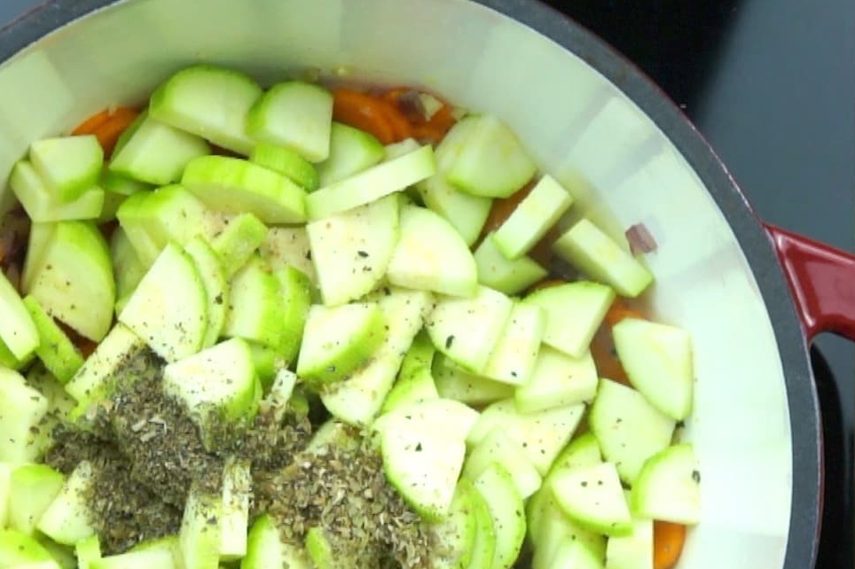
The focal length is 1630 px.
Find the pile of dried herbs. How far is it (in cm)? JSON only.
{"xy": [282, 473], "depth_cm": 39.2}
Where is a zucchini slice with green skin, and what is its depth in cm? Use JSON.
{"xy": [247, 189], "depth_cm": 39.4}
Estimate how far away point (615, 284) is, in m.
0.405
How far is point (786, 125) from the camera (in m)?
0.423
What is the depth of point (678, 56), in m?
0.422
